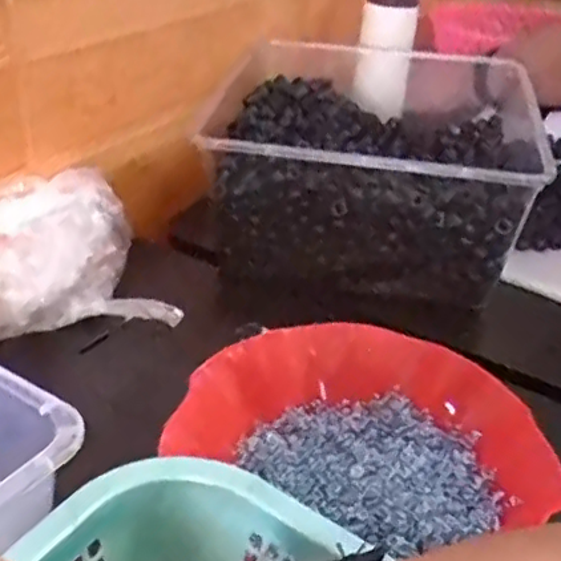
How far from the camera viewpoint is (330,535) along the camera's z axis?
0.33 meters

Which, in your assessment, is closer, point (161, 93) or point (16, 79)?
point (16, 79)

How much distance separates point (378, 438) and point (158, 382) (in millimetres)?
185

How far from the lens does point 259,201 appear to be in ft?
2.17

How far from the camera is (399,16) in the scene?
87.7cm

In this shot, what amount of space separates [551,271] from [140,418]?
21.34 inches

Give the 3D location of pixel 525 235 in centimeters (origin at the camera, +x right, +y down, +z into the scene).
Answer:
(26.9, -4.9, 82.1)

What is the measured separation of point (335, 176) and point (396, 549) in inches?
12.46

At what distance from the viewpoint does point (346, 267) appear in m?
0.69

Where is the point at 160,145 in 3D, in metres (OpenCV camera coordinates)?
(-0.124, -0.139, 0.772)

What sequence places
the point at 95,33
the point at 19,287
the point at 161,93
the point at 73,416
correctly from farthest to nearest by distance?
1. the point at 161,93
2. the point at 95,33
3. the point at 19,287
4. the point at 73,416

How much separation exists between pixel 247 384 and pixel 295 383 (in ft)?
0.14

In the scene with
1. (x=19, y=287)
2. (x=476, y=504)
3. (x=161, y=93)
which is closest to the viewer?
(x=476, y=504)

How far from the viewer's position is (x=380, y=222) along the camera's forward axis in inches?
25.55

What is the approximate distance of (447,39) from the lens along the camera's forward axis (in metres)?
1.15

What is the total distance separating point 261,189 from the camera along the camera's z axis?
2.142 ft

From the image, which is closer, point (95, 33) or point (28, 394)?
point (28, 394)

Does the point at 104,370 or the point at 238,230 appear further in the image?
the point at 238,230

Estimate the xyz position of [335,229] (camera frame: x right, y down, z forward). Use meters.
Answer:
(0.049, -0.046, 0.668)

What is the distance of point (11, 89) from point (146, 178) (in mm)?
202

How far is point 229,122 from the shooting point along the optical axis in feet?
2.31

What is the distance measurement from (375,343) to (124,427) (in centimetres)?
19.8

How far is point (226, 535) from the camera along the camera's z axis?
0.35 m
